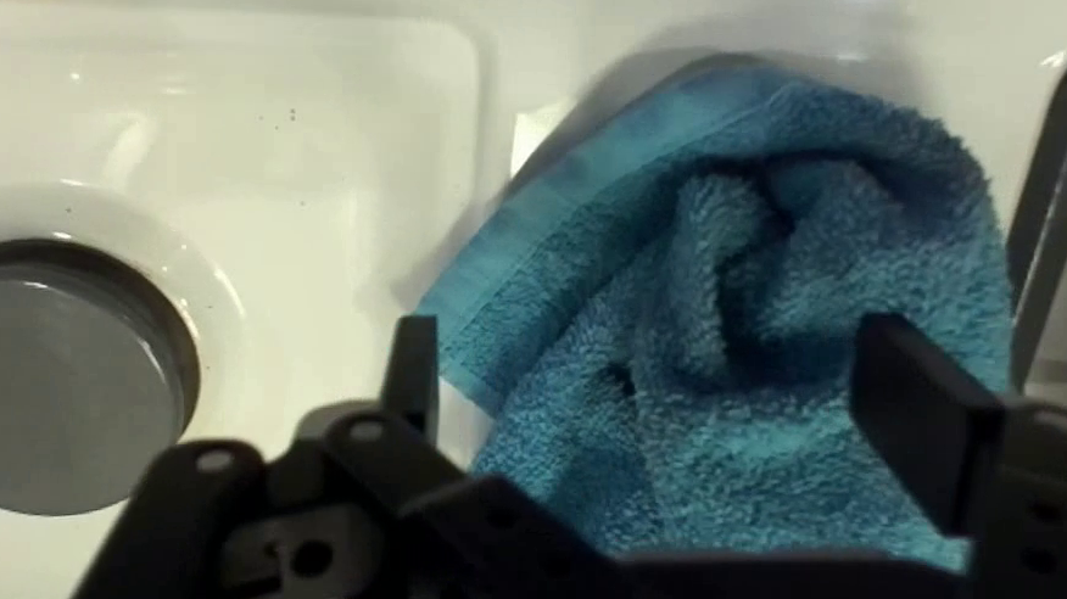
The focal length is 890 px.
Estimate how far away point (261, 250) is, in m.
0.256
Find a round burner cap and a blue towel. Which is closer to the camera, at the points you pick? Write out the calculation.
Round burner cap: pixel (37, 353), depth: about 24.3 cm
Blue towel: pixel (767, 207), depth: about 21.3 cm
Depths: 21.3 < 24.3
Answer: blue towel
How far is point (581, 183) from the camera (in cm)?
22.2
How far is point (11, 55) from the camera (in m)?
0.226
